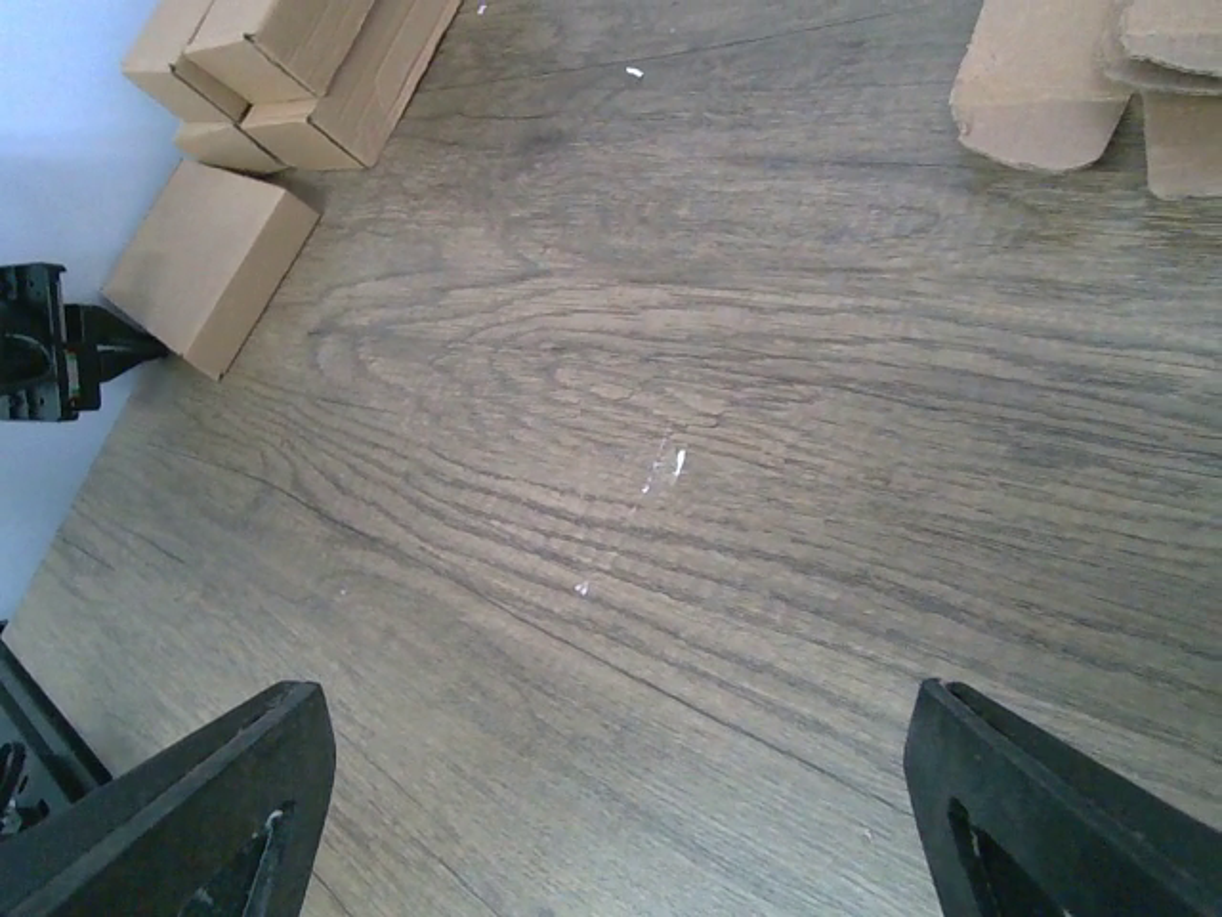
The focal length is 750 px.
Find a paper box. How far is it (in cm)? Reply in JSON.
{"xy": [273, 48], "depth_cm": 44.7}
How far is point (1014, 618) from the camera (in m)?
0.217
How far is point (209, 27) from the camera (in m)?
0.479
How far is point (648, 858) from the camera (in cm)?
24.8
